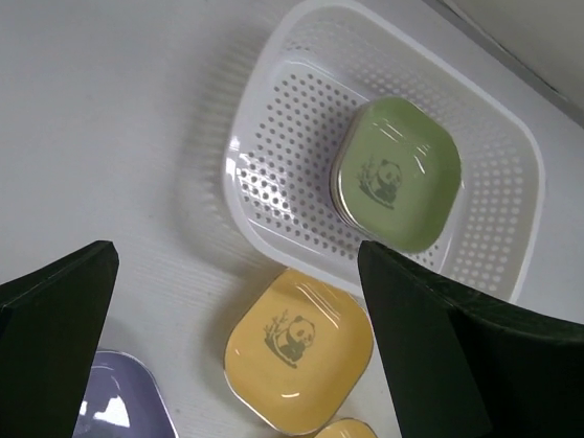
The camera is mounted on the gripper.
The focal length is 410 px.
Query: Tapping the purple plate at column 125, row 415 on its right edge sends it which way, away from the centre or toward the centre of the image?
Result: away from the centre
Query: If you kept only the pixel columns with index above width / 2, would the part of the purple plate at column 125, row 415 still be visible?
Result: no
